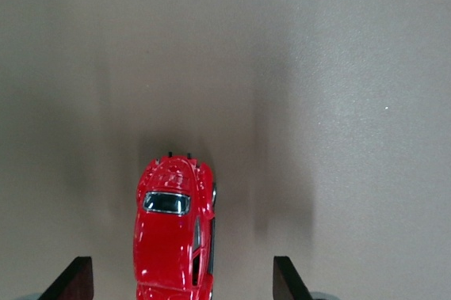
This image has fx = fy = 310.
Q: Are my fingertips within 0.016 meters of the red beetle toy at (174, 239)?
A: no
